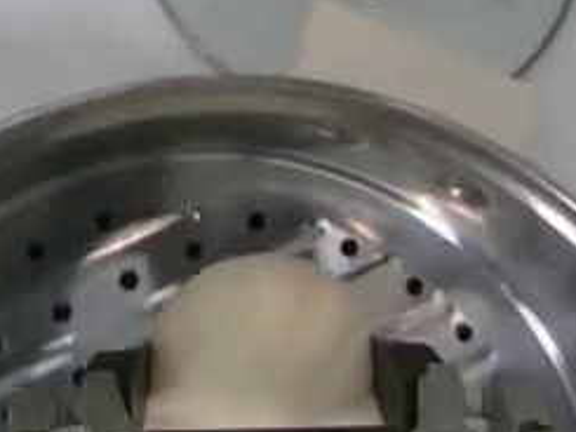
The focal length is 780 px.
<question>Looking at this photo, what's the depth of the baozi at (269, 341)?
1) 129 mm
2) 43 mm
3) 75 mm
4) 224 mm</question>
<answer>4</answer>
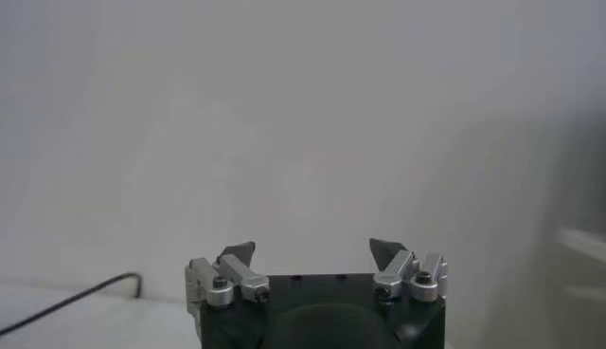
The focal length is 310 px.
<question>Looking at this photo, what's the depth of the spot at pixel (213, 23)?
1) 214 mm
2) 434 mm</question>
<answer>2</answer>
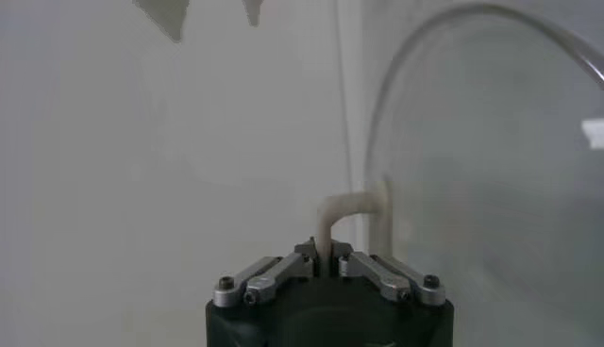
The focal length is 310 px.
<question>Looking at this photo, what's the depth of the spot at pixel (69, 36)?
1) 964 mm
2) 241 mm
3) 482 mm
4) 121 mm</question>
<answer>3</answer>
